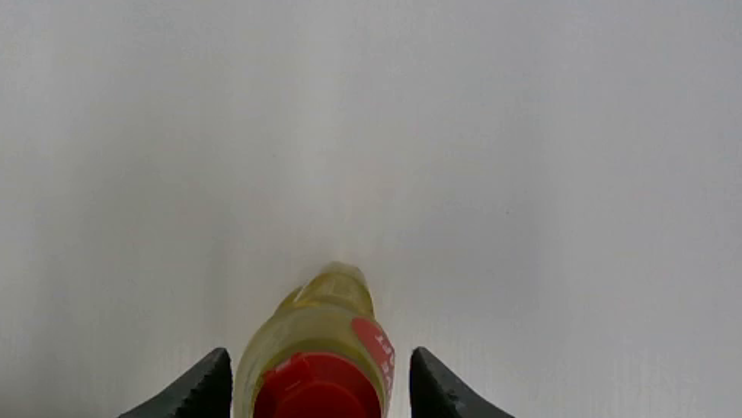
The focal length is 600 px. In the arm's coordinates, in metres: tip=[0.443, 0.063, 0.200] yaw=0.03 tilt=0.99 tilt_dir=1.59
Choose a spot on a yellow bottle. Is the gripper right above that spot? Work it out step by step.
Yellow bottle: at (314, 372)
Where the gripper would land: (318, 359)
Gap right in the picture ≈ -0.001 m
Gap up in the picture ≈ -0.003 m
Picture right, in the arm's axes = (cos(yaw), sin(yaw)) = (cos(0.03), sin(0.03)) = (1.000, 0.030)
Picture up, in the arm's axes = (-sin(yaw), cos(yaw)) = (-0.030, 1.000)
Move = gap right × picture right + gap up × picture up = -0.001 × (1.000, 0.030) + (-0.003) × (-0.030, 1.000) = (-0.001, -0.003) m
Goal = tip + move = (0.443, 0.063) + (-0.001, -0.003) = (0.442, 0.060) m
Distance to move = √((-0.001)² + (-0.003)²) = 0.003 m
Lined up (within 0.02 m)? 0.003 < 0.02, so yes
